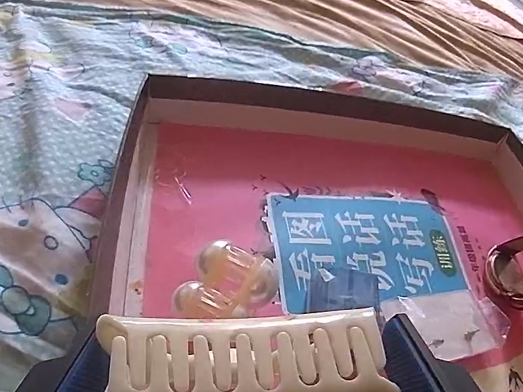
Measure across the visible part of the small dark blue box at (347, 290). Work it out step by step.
True size ≈ 3.3 cm
Edge pixels: (307, 290), (377, 290)
Size in the image = 377 - 307 = 70 px
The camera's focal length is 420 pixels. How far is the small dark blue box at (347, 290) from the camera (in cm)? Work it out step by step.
Distance from the camera = focal length × true size / size in the image = 420 × 3.3 / 70 = 19.8 cm
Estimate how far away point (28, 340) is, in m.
0.166
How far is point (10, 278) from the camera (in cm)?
18.2
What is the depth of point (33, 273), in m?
0.186
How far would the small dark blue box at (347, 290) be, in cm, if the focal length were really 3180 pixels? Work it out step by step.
Distance from the camera = focal length × true size / size in the image = 3180 × 3.3 / 70 = 149.9 cm
